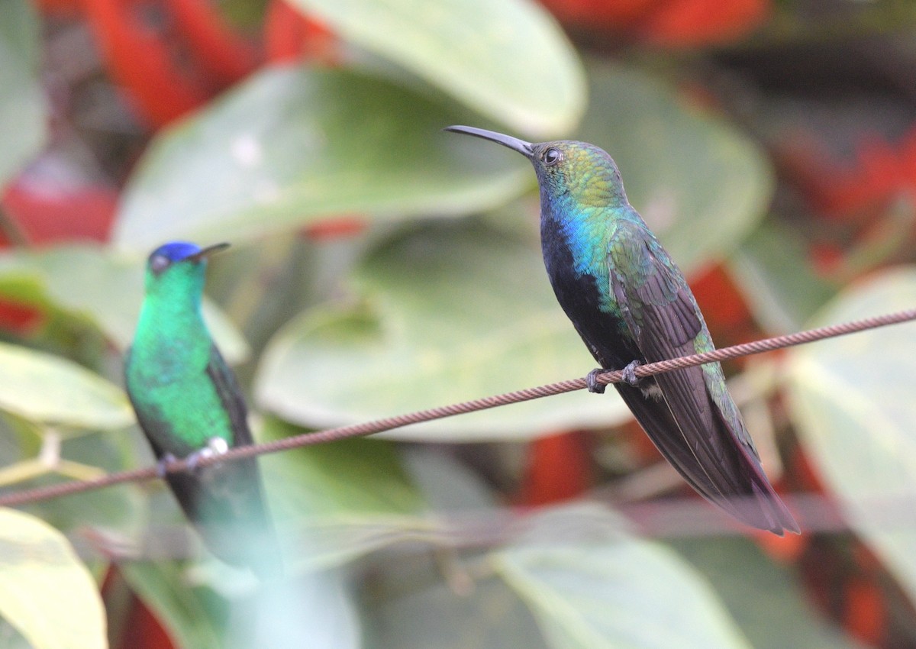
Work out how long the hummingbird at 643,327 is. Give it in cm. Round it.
11 centimeters.
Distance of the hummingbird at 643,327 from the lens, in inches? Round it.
13 inches.
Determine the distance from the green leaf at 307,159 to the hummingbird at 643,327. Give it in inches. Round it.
10 inches.
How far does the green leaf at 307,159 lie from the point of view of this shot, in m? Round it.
0.56 meters.
